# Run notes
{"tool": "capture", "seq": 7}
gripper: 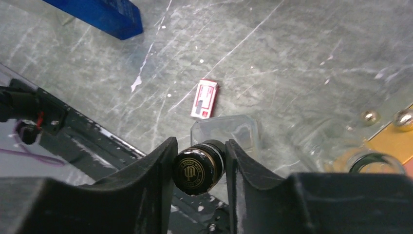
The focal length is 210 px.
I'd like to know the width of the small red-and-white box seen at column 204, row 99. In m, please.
0.041 meters

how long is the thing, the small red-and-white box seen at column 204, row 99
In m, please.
0.075 meters

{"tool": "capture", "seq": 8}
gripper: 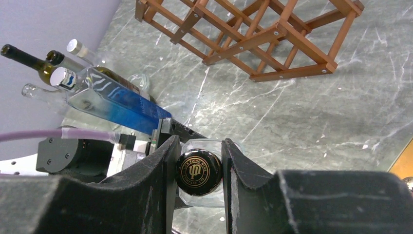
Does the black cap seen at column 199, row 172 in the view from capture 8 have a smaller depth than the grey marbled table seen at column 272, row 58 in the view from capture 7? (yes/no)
yes

